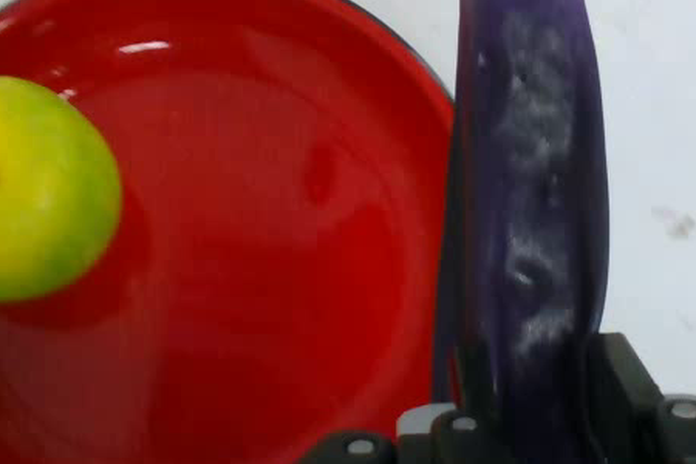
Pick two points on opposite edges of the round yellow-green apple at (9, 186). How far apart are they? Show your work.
True size ≈ 8.1 cm
Edge pixels: (9, 76), (9, 300)
Apparent size = 300 − 76 = 224 px
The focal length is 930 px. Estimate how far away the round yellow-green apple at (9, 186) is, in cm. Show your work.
Distance from the camera = focal length × true size ÷ apparent size = 930 × 8.1 ÷ 224 = 33.6 cm
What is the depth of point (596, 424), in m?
0.185
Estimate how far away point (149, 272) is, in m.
0.390
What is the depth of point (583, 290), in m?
0.198
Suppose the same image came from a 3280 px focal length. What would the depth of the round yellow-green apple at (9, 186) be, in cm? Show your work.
Distance from the camera = focal length × true size ÷ apparent size = 3280 × 8.1 ÷ 224 = 118.6 cm
